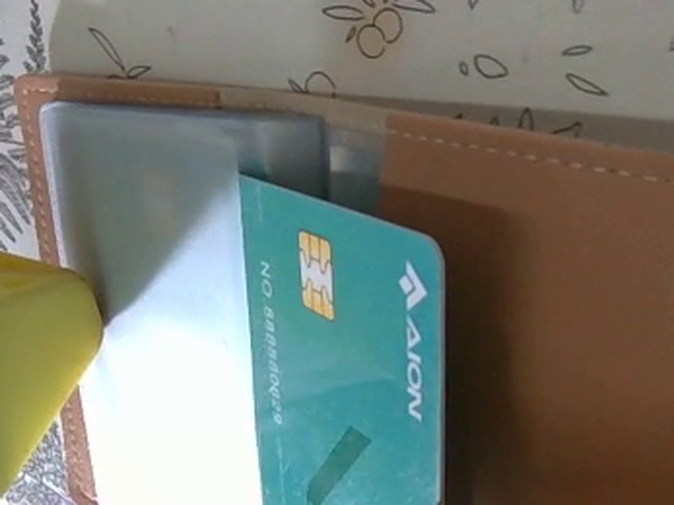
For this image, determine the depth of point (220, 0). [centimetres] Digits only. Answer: 13.2
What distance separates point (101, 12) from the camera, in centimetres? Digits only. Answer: 15.3
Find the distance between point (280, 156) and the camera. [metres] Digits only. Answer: 0.115
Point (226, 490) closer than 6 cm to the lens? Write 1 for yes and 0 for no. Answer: 0
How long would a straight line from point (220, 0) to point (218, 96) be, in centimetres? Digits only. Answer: 1.6
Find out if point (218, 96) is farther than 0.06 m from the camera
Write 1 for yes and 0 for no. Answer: 1
